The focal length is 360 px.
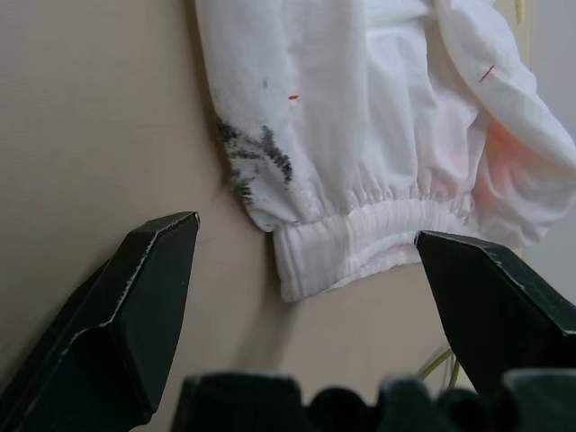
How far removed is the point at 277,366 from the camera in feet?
0.426

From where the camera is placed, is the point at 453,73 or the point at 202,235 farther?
the point at 453,73

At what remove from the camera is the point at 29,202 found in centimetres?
7.2

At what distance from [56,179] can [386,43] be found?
0.129m

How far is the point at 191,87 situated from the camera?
0.096 m

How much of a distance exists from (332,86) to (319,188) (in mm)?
33

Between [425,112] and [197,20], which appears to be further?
[425,112]

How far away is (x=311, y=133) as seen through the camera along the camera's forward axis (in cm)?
11.3

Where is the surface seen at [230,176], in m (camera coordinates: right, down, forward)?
(-0.016, -0.011, 0.106)

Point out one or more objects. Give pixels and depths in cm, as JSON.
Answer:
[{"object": "pink stain", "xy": [503, 161], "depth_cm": 22.1}, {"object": "gathered waistband", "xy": [359, 233], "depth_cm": 13.5}]

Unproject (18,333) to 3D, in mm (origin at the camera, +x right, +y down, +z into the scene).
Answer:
(-55, 25, 72)

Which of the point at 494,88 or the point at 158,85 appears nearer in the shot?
the point at 158,85

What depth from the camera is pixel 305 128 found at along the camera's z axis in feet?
0.369

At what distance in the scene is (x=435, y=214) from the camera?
0.190 metres

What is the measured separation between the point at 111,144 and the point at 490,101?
192mm

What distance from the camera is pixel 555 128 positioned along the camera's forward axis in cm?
19.6

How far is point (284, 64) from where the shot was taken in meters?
0.100
